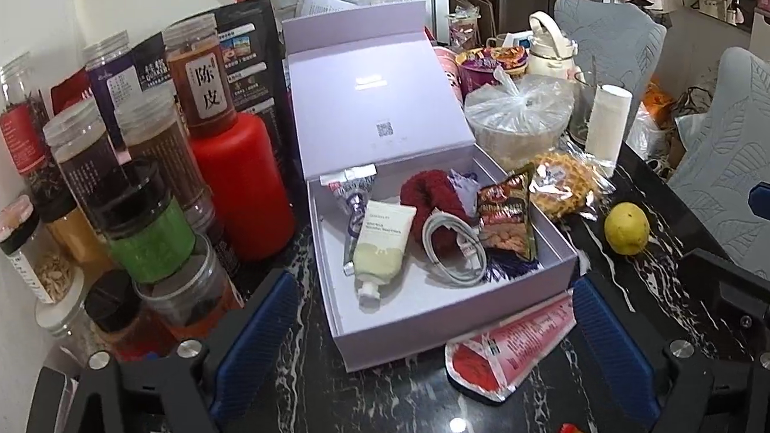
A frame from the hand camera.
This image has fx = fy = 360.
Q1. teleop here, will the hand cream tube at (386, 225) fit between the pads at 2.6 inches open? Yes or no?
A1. yes

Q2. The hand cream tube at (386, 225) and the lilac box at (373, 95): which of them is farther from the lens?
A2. lilac box

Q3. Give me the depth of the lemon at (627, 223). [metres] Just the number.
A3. 0.340

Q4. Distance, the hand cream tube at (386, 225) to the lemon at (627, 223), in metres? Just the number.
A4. 0.255

